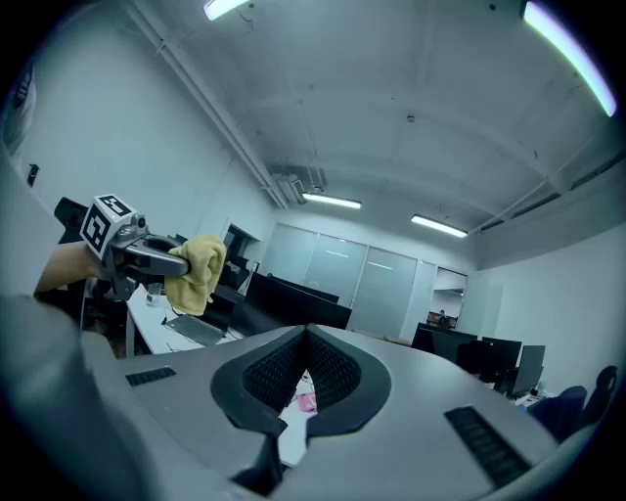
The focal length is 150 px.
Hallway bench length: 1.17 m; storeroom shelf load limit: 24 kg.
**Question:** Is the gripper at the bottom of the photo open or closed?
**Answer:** The gripper's fingers are open, with a gap between them.

**Question:** Depth reading at the spot at 338,278?
**Answer:** around 3.16 m

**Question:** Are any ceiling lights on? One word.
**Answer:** Yes

**Question:** Which lies at a shorter distance from the camera: the cloth @ 199,272 or the spot at 313,254?
**Answer:** the cloth @ 199,272

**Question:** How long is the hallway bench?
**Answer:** It is 1.17 m long.

**Question:** Could you figure out which of the spot at 340,269 and the monitor @ 289,311 is farther away?
**Answer:** the spot at 340,269

**Question:** Say the depth of the spot at 324,259.
**Answer:** around 3.32 m

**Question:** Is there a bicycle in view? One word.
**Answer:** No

